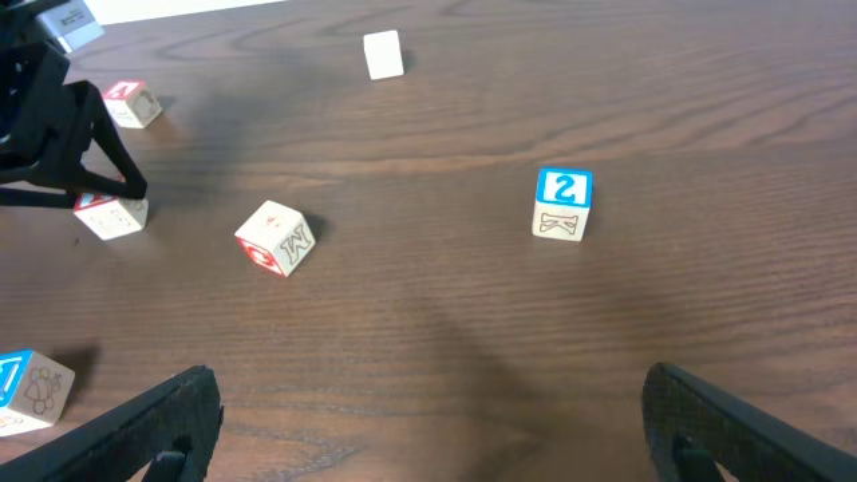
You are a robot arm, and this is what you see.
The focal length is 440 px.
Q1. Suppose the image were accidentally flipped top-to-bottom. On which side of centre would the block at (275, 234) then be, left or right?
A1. Left

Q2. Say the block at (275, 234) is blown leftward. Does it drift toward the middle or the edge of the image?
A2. The edge

